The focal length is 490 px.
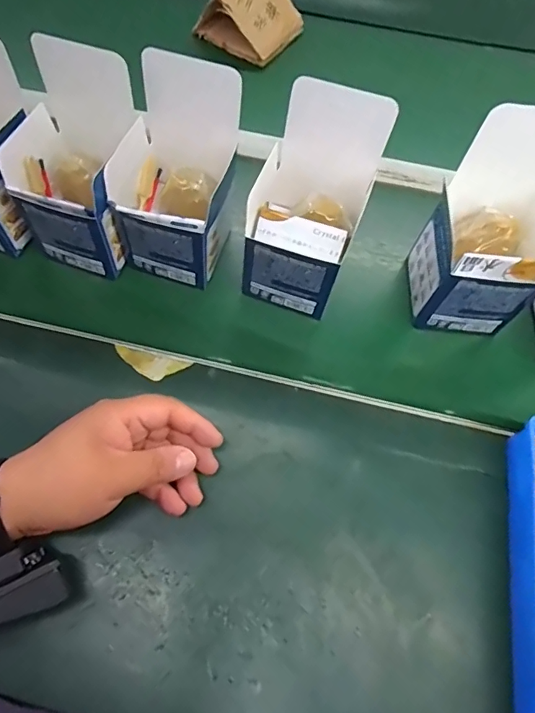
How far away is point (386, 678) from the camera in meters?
0.362

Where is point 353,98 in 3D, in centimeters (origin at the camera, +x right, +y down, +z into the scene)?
(6.3, -18.9, 34.4)

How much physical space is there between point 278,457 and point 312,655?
132 millimetres

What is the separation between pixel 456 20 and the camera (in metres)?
0.670

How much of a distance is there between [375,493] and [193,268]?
244mm

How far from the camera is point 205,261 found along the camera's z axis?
43.3 centimetres

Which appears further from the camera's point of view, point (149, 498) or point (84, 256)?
point (84, 256)

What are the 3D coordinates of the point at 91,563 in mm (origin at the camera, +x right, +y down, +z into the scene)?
(-125, 145, 362)

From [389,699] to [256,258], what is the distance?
0.326 metres

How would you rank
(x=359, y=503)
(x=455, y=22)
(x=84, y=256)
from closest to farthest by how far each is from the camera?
(x=359, y=503)
(x=84, y=256)
(x=455, y=22)

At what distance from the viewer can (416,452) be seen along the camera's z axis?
421mm

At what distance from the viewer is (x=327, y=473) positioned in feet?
1.343

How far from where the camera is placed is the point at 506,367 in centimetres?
49.0

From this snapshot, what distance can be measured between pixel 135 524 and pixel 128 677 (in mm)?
92

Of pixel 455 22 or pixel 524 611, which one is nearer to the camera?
pixel 524 611

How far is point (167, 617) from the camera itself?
0.364 meters

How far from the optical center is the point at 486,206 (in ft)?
1.392

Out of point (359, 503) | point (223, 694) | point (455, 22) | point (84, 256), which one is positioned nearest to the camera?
point (223, 694)

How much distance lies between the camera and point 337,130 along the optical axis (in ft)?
1.211

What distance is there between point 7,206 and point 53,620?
330 millimetres

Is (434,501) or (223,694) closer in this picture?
(223,694)

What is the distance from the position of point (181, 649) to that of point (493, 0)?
895 millimetres

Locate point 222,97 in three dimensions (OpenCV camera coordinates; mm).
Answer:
(-35, -200, 357)
